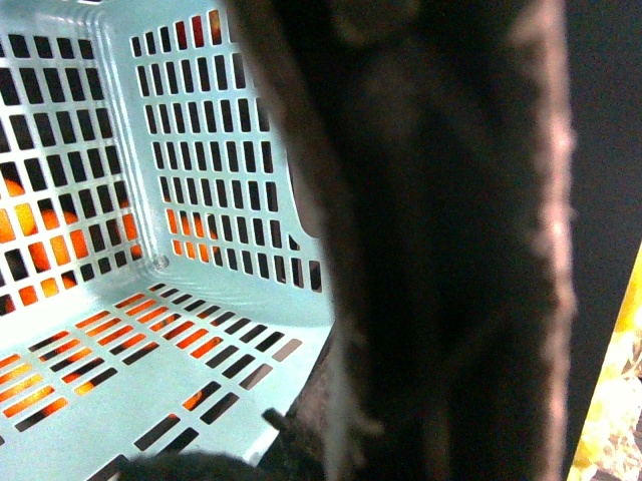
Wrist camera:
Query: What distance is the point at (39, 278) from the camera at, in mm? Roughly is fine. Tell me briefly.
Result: 293 mm or so.
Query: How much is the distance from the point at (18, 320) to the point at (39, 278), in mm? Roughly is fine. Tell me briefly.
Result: Estimated: 33 mm.
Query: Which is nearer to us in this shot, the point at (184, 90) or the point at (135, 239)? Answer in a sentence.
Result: That's the point at (184, 90).
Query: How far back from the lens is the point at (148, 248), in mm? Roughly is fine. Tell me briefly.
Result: 336 mm.
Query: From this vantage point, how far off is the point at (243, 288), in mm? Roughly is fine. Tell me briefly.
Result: Roughly 316 mm from the viewpoint.
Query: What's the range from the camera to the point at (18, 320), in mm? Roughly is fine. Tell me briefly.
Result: 288 mm from the camera.
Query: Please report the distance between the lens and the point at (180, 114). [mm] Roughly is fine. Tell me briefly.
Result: Roughly 294 mm from the viewpoint.
